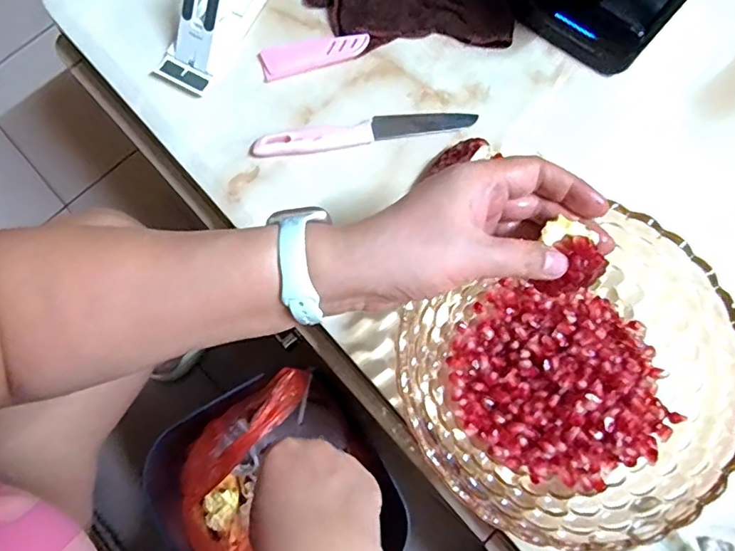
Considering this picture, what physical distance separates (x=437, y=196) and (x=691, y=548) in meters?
0.325

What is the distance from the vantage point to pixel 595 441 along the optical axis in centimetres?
39.6

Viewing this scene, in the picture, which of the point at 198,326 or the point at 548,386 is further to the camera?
the point at 548,386

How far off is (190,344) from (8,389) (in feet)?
0.340

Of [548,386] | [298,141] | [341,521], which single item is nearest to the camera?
[341,521]

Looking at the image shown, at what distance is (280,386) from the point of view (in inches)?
20.05

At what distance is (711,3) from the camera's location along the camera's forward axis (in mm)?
530

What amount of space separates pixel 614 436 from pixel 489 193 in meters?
0.208

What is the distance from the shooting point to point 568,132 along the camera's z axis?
0.497 m

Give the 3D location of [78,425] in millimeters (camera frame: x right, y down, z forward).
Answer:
(-216, 112, 388)

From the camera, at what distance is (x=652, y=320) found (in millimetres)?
430

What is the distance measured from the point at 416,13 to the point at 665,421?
39.0 centimetres

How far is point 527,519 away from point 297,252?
9.26 inches

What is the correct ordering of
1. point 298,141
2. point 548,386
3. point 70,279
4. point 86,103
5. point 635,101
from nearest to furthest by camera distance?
point 70,279, point 548,386, point 298,141, point 635,101, point 86,103

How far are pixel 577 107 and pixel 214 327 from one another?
1.250 ft

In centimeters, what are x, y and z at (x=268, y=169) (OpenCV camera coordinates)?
(-8.6, -9.2, 46.2)

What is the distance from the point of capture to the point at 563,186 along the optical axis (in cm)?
32.1

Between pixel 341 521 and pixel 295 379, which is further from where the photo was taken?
pixel 295 379

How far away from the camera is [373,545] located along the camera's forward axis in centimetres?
30.3

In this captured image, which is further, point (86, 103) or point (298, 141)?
point (86, 103)

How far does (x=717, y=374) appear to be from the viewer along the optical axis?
40.0 centimetres

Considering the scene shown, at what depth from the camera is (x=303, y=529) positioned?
300 mm

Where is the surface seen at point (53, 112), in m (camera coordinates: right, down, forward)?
(-0.508, -0.264, 0.836)
